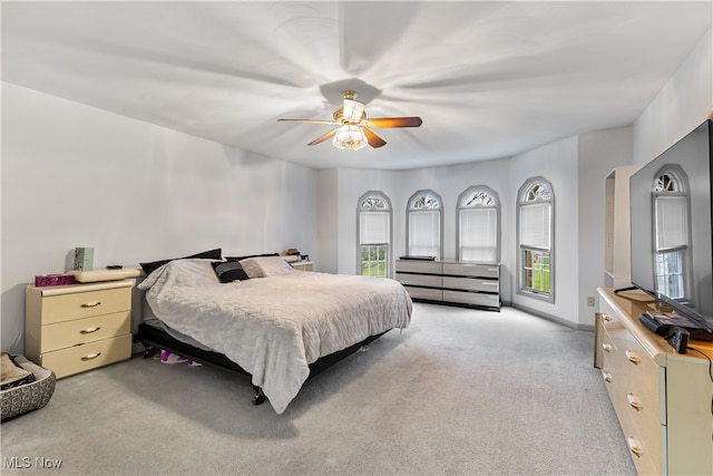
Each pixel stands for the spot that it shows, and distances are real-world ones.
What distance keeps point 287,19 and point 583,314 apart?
184 inches

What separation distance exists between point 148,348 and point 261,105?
9.08 ft

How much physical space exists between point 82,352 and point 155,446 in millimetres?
1593

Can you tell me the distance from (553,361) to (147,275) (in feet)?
14.2

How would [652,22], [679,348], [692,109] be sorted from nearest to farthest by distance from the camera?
[679,348], [652,22], [692,109]

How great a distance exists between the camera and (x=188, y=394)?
2.49m

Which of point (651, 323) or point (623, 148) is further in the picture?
point (623, 148)

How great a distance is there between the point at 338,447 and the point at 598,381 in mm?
2298

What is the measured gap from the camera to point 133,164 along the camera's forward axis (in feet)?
11.5

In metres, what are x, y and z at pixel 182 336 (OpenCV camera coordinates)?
(-1.58, 0.89, 2.84)

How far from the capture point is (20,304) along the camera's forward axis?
109 inches

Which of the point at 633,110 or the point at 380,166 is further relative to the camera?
the point at 380,166

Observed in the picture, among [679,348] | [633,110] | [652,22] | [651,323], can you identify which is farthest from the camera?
[633,110]

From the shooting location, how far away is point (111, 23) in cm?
192

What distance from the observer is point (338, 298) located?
2.81 metres

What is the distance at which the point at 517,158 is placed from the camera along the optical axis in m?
5.21

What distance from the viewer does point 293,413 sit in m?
2.22

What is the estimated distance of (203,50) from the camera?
2184 mm

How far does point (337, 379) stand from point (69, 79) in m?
3.40

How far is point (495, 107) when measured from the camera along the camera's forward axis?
3.17 meters

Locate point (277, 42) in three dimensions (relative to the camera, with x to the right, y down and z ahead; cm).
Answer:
(-52, -130, 209)

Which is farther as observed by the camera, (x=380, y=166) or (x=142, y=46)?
(x=380, y=166)

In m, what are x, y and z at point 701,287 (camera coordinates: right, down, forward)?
(1.58, 0.22, 1.43)
